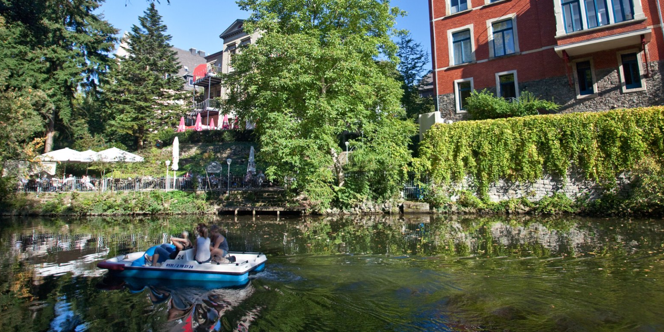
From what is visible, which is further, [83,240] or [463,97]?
[463,97]

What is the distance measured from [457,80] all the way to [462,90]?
2.47 feet

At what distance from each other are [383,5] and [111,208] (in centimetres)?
2033

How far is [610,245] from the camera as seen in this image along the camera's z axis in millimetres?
9767

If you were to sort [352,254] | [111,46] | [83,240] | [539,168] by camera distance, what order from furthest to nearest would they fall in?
[111,46] > [539,168] > [83,240] > [352,254]

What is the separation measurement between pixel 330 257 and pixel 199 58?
55196 mm

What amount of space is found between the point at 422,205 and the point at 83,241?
15.0m

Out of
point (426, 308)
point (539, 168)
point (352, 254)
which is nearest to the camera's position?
point (426, 308)

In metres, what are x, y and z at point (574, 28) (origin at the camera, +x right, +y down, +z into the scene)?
(12.75, -7.23, 20.13)

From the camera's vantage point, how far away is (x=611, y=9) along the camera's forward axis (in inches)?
764

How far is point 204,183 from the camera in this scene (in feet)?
88.2

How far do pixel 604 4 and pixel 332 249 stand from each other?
767 inches

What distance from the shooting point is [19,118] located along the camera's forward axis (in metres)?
27.8

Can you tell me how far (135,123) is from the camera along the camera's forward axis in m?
35.0

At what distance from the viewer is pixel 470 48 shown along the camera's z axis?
80.7 feet

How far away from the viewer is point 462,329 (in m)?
5.15

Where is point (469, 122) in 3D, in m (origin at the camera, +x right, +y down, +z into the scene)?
(7.08, -2.22, 19.90)

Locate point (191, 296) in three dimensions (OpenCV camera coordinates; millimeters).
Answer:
(-2664, 2488, 7653)

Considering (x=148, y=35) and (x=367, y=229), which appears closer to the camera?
(x=367, y=229)

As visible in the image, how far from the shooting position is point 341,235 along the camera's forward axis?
14.1m

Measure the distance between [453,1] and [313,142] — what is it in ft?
46.7

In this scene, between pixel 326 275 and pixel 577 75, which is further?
pixel 577 75

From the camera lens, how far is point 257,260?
29.0ft
